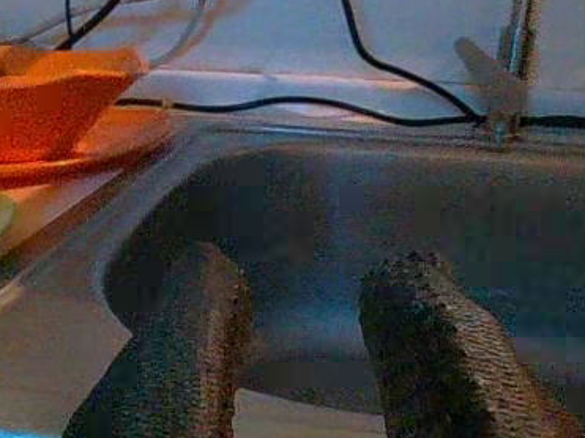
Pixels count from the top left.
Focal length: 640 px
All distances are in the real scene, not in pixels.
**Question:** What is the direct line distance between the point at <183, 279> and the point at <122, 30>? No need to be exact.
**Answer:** ~496 millimeters.

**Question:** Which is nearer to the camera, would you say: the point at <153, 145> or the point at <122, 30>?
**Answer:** The point at <153, 145>.

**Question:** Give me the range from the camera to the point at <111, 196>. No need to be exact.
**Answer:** ~325 millimeters.

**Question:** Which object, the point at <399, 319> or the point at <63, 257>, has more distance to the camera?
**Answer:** The point at <63, 257>.

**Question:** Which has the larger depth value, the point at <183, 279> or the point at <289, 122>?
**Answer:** The point at <289, 122>.

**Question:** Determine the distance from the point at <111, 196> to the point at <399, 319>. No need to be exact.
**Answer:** ~262 millimeters.

